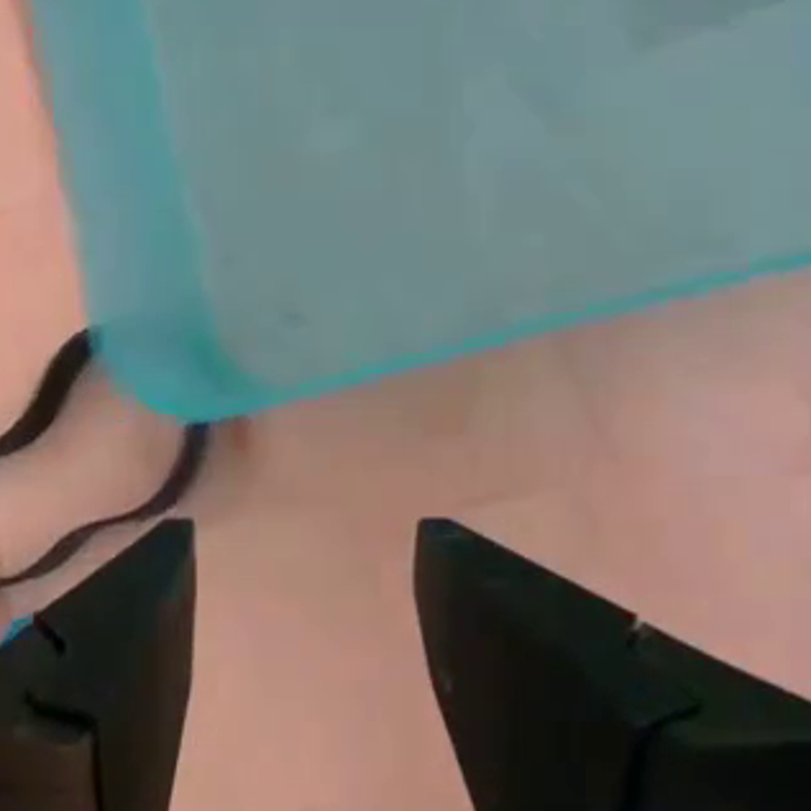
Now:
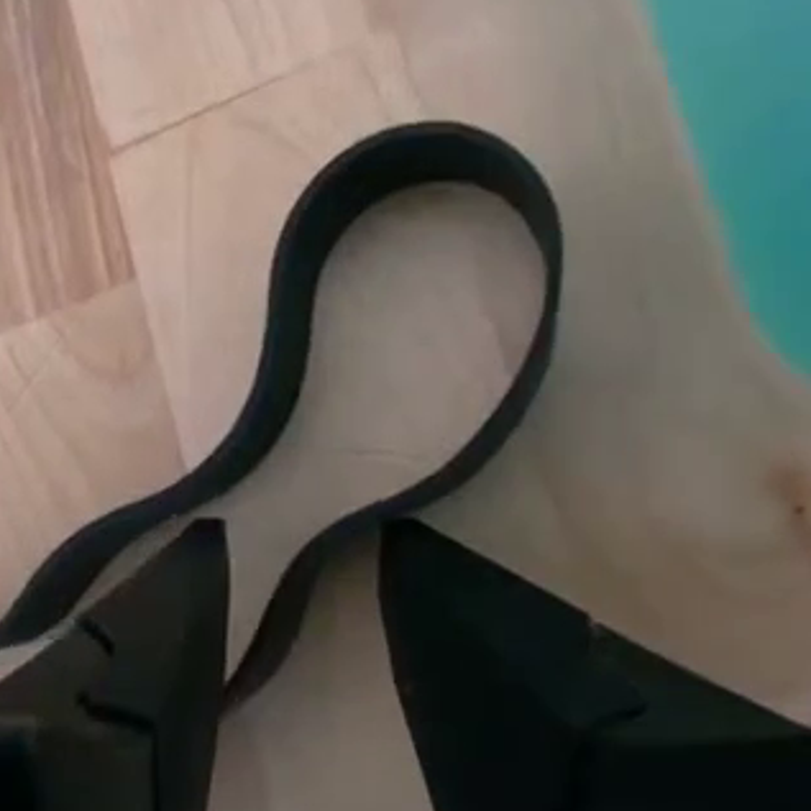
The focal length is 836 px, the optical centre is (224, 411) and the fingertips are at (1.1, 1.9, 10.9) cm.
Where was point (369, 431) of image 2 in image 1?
[88, 453]
